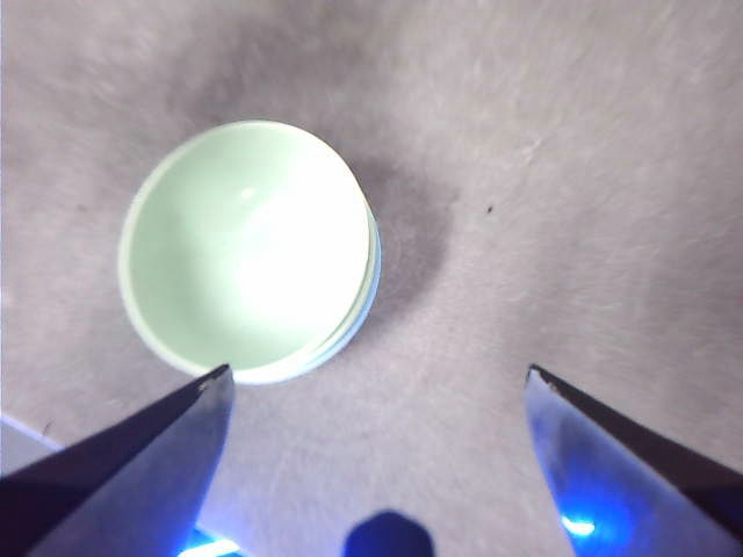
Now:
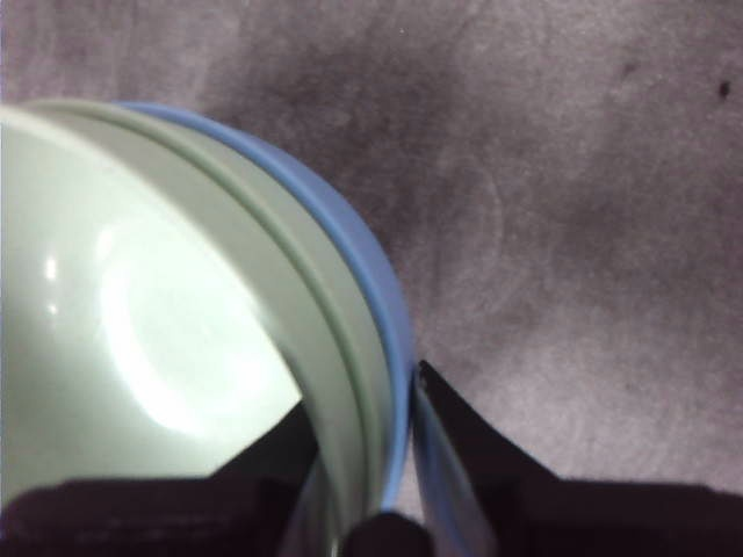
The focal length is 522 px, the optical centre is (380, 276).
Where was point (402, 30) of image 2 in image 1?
[363, 171]
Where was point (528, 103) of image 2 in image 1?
[414, 206]
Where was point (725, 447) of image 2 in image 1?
[489, 359]
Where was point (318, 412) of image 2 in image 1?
moved
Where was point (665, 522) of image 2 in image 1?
on the gripper
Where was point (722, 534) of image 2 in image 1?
on the gripper
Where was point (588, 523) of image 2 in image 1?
on the gripper
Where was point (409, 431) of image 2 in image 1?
on the gripper
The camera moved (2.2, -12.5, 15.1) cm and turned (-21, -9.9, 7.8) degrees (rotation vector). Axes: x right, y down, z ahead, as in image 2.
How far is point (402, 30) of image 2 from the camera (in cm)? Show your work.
In image 1: (363, 171)
Lens distortion: small
Without the rotation = (363, 171) rotated by (21, 9.9, -7.8) degrees = (428, -59)
Disparity in y = -59 - 30 = -89 px
Pixels from centre = -59 - 276 = -335 px
Depth = (focal length * move down - pixels from centre * move ahead) / disparity = (522 * (-12.5) - (-335) * 15.1) / (-89) = (-6525 - (-5058.5)) / (-89) = -1466.5 / (-89) = 16.5 cm
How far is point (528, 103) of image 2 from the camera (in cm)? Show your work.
In image 1: (414, 206)
Lens distortion: small
Without the rotation = (414, 206) rotated by (21, 9.9, -7.8) degrees = (492, -26)
Disparity in y = -26 - 103 = -129 px
Pixels from centre = -26 - 276 = -302 px
Depth = (focal length * move down - pixels from centre * move ahead) / disparity = (522 * (-12.5) - (-302) * 15.1) / (-129) = (-6525 - (-4560.2)) / (-129) = -1964.8 / (-129) = 15.2 cm
